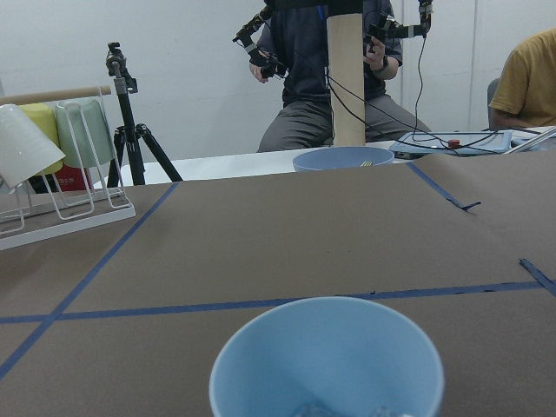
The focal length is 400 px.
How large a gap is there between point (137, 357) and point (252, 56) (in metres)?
1.263

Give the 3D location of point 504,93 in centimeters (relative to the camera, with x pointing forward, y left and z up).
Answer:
(165.3, -92.6, 48.2)

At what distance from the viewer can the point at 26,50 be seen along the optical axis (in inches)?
91.18

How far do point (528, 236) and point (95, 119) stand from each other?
54.1cm

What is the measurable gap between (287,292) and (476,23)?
254.0 cm

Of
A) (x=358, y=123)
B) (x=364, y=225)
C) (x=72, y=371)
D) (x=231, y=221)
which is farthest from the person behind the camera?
(x=358, y=123)

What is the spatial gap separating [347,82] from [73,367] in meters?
1.119

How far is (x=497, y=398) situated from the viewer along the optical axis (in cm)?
22.1

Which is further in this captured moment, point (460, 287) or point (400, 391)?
point (460, 287)

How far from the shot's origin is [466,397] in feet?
0.734

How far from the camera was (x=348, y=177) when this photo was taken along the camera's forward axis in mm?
641

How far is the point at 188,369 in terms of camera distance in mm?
266

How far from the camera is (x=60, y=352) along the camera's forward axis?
0.970 feet

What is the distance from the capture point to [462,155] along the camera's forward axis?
1014mm

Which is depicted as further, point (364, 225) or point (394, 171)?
point (394, 171)

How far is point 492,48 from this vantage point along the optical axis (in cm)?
235.7

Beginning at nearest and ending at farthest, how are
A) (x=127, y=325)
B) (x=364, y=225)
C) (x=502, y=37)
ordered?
(x=127, y=325), (x=364, y=225), (x=502, y=37)

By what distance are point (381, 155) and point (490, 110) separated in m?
1.219

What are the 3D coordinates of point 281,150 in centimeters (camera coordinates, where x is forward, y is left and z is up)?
(140.3, -1.2, 20.9)

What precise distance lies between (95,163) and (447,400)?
51.9 cm

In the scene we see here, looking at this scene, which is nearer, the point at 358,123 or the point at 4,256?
the point at 4,256

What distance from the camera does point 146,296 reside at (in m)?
0.358

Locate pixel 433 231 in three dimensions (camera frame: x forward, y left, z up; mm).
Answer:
(426, -163, -22)
